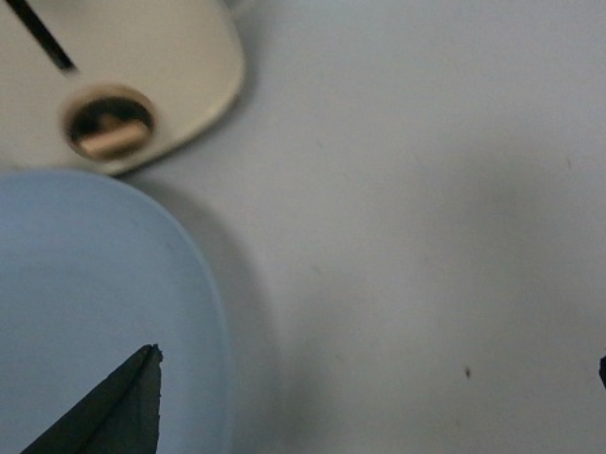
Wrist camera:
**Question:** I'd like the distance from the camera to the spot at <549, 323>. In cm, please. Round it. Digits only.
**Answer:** 19

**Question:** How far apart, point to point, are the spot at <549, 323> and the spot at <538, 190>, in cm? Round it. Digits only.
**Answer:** 6

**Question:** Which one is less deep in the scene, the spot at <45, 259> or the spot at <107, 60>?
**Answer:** spot at <107, 60>

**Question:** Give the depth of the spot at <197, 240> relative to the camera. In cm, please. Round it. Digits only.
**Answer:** 24

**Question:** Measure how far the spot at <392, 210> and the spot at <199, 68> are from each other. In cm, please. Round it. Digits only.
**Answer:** 10

